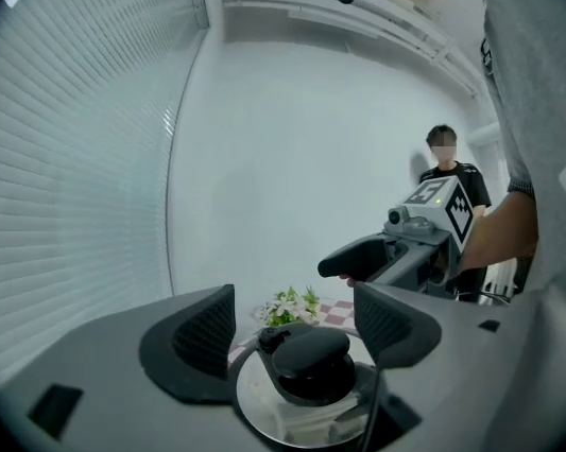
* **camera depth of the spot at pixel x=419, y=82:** 37 inches.
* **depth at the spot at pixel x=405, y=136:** 36 inches.
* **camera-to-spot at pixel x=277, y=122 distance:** 32 inches.
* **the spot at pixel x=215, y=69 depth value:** 28 inches.
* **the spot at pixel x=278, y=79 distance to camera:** 32 inches.
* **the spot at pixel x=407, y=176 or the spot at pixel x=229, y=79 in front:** The spot at pixel x=229, y=79.
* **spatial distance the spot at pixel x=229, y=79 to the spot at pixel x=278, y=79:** 13 inches.
